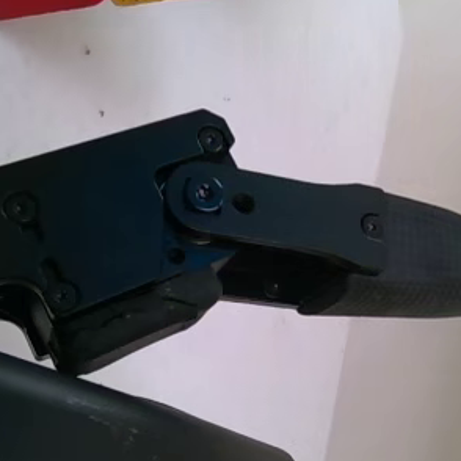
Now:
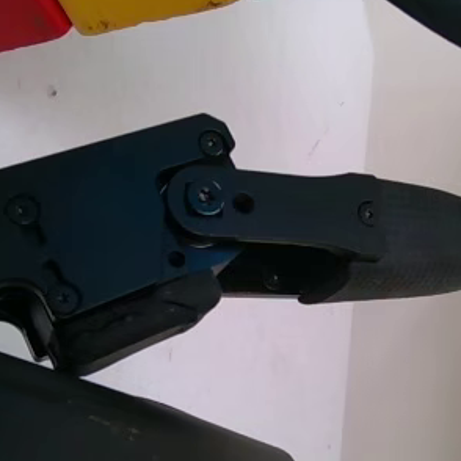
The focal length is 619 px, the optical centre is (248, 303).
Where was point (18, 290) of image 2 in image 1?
on the gripper
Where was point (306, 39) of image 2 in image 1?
[334, 18]
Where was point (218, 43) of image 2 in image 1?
[245, 16]
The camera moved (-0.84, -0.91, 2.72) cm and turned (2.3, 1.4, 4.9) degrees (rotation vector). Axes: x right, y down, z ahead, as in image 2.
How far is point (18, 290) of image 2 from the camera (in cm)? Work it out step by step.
In image 1: it moves with the camera, so can't triangulate
Estimated depth: about 7.8 cm
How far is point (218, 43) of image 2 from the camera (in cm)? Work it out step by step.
In image 1: (245, 16)
Lens distortion: small
With the camera's turn undone = (245, 16) rotated by (-2.3, -1.4, -4.9) degrees = (207, 47)
Shift in x = 207 - 218 = -11 px
Pixels from centre = 207 - 248 = -41 px
Depth = (focal length * move right - pixels from centre * move ahead) / shift = (619 * (-0.84) - (-41) * 2.72) / (-11) = (-519.96 - (-111.52)) / (-11) = -408.44 / (-11) = 37.1 cm
